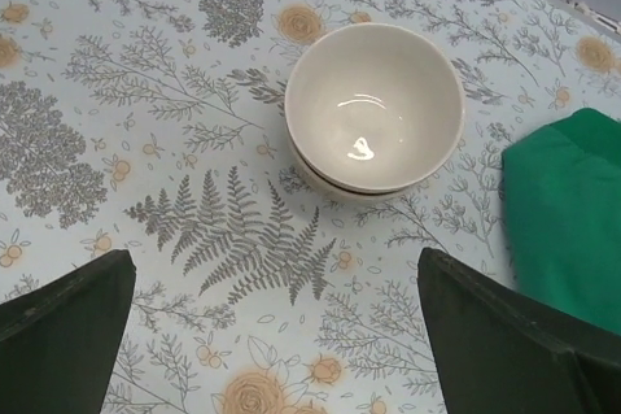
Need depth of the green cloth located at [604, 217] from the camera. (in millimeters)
354 millimetres
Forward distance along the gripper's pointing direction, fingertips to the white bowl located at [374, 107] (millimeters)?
213 millimetres
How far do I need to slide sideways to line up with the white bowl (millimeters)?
Right: 71 millimetres
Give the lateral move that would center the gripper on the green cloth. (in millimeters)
Right: 229 millimetres
